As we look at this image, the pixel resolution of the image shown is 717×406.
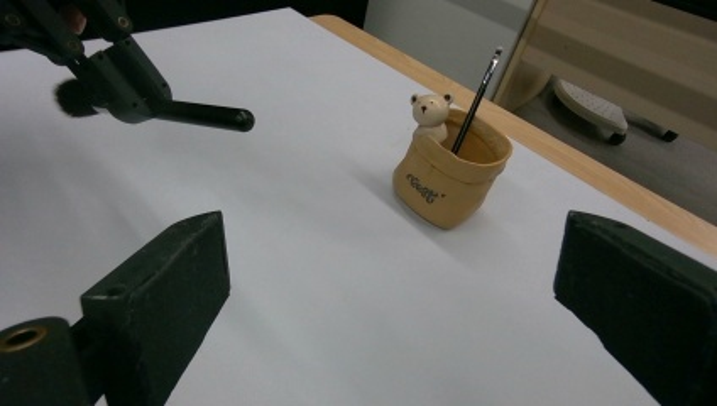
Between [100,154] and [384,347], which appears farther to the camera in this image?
[100,154]

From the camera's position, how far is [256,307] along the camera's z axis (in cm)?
24.8

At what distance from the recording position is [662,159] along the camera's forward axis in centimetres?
165.6

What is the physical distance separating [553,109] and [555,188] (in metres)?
1.717

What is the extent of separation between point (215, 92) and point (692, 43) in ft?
4.434

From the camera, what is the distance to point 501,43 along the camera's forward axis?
4.577ft

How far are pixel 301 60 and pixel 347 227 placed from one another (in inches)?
11.88

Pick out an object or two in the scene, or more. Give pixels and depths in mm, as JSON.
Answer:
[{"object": "tan pouch-shaped holder", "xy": [452, 180], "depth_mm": 284}, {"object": "thin black stick", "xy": [470, 114], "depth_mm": 311}]

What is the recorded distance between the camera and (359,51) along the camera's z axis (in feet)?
1.806

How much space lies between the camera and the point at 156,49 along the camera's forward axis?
46.4cm

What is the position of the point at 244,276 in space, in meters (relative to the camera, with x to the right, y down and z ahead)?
(-0.081, 0.053, 0.262)

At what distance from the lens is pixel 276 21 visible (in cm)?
58.3

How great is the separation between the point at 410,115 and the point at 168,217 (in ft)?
0.952

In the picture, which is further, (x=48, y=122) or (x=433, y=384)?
(x=48, y=122)

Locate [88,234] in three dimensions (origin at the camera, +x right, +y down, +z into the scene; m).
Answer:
(-0.196, 0.023, 0.267)

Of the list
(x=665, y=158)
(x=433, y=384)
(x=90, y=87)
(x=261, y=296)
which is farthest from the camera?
(x=665, y=158)

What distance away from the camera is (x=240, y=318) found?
0.241 metres

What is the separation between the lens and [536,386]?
0.239 metres
